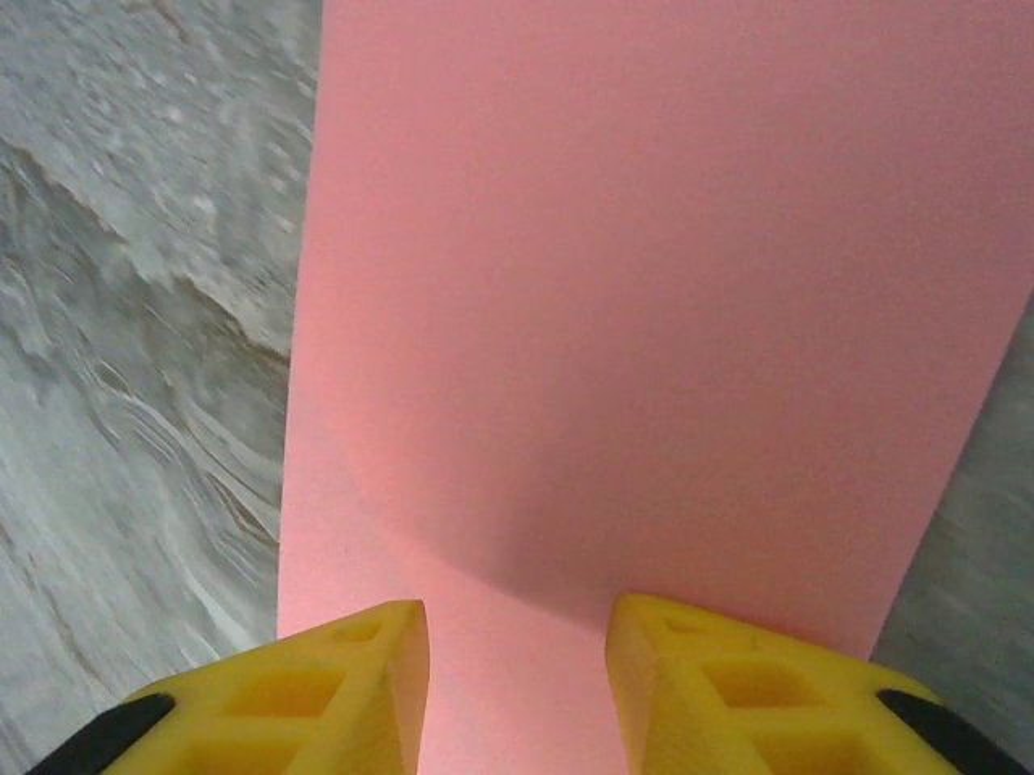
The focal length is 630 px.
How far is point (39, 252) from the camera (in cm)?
16.0
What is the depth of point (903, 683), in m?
0.07
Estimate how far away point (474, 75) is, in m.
0.09
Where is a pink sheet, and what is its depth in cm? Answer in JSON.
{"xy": [647, 291], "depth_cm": 8.2}
